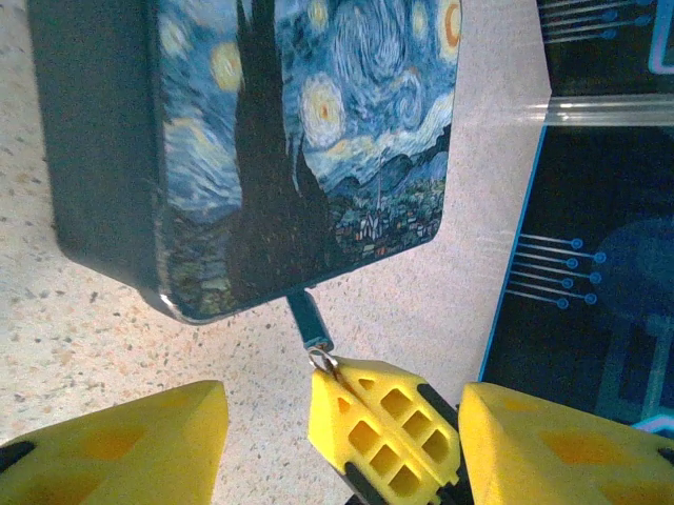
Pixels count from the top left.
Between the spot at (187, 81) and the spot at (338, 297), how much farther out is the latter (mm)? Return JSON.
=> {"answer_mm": 204}
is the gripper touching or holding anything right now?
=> it looks like a yellow gripper finger is at the small metal ring on the dark tab sticking out from the box.
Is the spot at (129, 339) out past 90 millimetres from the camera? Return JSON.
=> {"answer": true}
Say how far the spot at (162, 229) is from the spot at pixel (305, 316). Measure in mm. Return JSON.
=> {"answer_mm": 80}
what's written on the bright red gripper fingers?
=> they're yellow, not red, and no writing is visible
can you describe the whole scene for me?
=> a dark box with a swirly starry night painting on its front sits on a pale speckled surface, with a small tab and metal ring sticking out of it. yellow gripper fingers reach in from the bottom of the view. on the right there's a dark panel or mat with blue circuit-like lines.
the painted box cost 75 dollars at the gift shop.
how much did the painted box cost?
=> 75 dollars
